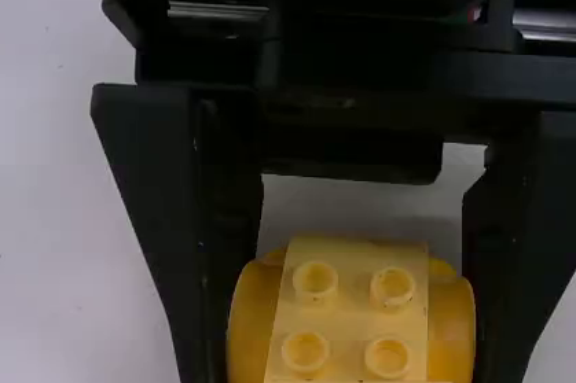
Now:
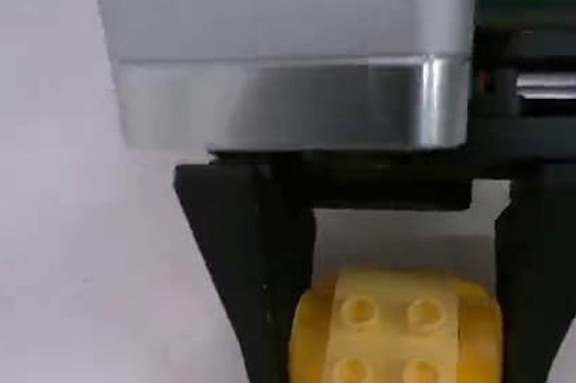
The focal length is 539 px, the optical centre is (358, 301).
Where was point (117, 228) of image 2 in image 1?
[34, 209]
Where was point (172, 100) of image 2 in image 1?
moved
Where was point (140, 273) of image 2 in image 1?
[64, 263]
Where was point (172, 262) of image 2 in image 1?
[104, 250]
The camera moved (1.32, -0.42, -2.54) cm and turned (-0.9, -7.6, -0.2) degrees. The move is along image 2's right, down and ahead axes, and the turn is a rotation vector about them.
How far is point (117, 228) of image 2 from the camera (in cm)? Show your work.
Same point in image 1: (34, 209)
Lens distortion: small
Corrected for the turn = (34, 209) rotated by (0.9, 7.6, 0.2) degrees = (124, 206)
Parallax in y = 206 - 228 = -22 px
Pixels from centre = 206 - 301 = -95 px
Depth = (focal length × move down - pixels from centre × move ahead) / parallax = (539 × (-0.42) - (-95) × (-2.54)) / (-22) = (-226.38 - 241.3) / (-22) = -467.68 / (-22) = 21.3 cm
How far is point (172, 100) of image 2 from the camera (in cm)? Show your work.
Same point in image 1: it moved, so can't triangulate
Depth ≈ 8.7 cm
